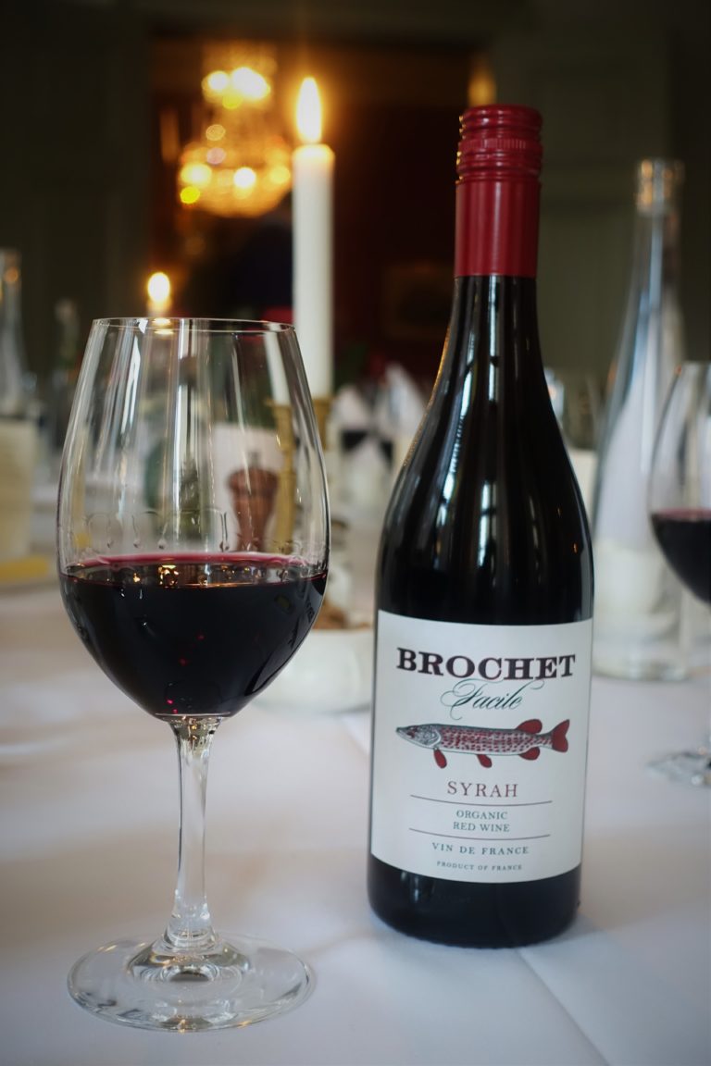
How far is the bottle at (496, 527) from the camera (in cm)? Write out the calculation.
Endpoints: (496, 105), (475, 945)
Real size ≈ 31.3 cm
Size in the image = √((496 − 475)² + (945 − 105)²) = 840 px
Focal length ≈ 1450 px
Depth = focal length × real size / size in the image = 1450 × 31.3 / 840 = 54.0 cm
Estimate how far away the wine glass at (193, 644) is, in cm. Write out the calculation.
Endpoints: (193, 317), (193, 1029)
Real size ≈ 23.1 cm
Size in the image = 1029 − 317 = 712 px
Depth = focal length × real size / size in the image = 1450 × 23.1 / 712 = 47.0 cm
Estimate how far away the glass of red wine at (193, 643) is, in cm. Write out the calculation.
Endpoints: (193, 320), (193, 1032)
Real size ≈ 23.1 cm
Size in the image = 1032 − 320 = 712 px
Depth = focal length × real size / size in the image = 1450 × 23.1 / 712 = 47.0 cm
